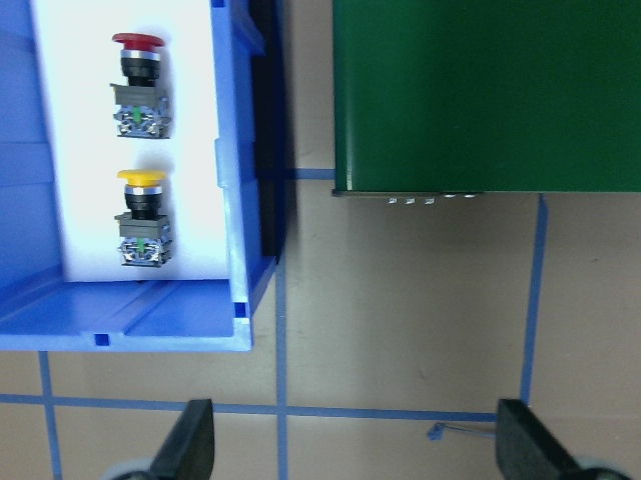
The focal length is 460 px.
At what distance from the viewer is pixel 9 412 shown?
48.3 cm

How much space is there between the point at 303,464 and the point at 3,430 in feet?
1.048

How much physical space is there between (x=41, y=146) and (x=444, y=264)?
0.366 metres

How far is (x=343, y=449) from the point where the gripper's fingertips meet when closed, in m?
0.356

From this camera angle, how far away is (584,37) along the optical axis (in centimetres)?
33.3

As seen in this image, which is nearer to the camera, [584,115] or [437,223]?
[584,115]

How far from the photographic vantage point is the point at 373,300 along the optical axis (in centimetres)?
44.7

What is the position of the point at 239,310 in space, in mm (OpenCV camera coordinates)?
(-54, 45, 302)

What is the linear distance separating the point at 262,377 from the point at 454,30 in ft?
1.158

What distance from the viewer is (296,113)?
0.412m

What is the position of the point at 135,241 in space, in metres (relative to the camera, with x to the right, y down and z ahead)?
(-0.152, 0.000, 0.377)

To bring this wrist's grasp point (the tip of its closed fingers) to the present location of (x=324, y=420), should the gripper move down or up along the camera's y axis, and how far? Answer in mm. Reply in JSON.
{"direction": "down", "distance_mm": 125}

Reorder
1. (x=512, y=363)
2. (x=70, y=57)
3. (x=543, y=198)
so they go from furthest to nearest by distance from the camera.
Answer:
(x=512, y=363), (x=543, y=198), (x=70, y=57)

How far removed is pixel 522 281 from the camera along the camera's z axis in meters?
0.439

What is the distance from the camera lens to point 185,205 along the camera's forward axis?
1.316 feet

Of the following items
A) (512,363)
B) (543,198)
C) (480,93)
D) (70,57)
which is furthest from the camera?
(512,363)

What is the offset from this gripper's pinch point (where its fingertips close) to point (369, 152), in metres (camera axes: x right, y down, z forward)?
(0.022, -0.125, 0.191)

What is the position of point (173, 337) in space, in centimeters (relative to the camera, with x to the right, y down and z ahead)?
(-9.9, 6.4, 30.9)

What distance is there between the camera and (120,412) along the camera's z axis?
0.478m

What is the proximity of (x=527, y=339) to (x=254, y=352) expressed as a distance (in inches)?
10.47

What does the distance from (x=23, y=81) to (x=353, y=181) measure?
0.900ft

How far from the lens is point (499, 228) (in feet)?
1.409

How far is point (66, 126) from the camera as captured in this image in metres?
0.393

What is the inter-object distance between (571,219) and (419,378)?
208mm

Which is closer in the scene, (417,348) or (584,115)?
(584,115)

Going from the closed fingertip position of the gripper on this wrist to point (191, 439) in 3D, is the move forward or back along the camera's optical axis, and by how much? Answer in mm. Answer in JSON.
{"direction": "back", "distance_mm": 38}

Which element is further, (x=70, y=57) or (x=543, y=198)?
(x=543, y=198)
